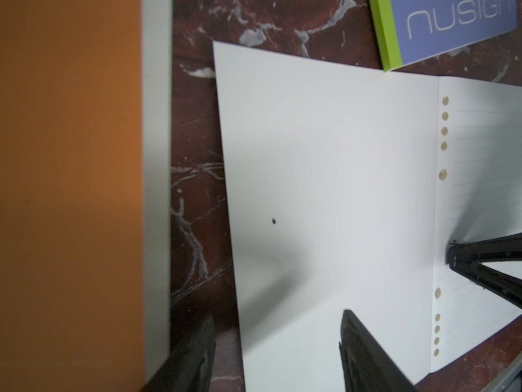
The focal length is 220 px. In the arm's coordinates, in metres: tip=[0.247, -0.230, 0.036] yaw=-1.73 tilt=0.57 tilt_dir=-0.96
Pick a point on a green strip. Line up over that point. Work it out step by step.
Green strip: at (385, 22)
Where the gripper would land: (259, 294)
Gap right in the picture ≈ 0.072 m
Gap up in the picture ≈ 0.139 m
Picture right, in the arm's axes = (cos(yaw), sin(yaw)) = (cos(-1.73), sin(-1.73)) = (-0.159, -0.987)
Picture up, in the arm's axes = (-sin(yaw), cos(yaw)) = (0.987, -0.159)
Move = gap right × picture right + gap up × picture up = 0.072 × (-0.159, -0.987) + 0.139 × (0.987, -0.159) = (0.126, -0.093) m
Goal = tip + move = (0.247, -0.230) + (0.126, -0.093) = (0.373, -0.323) m
Length of the move = √(0.126² + (-0.093)²) = 0.157 m
Lined up already (within 0.02 m)? 0.157 ≥ 0.02, so no
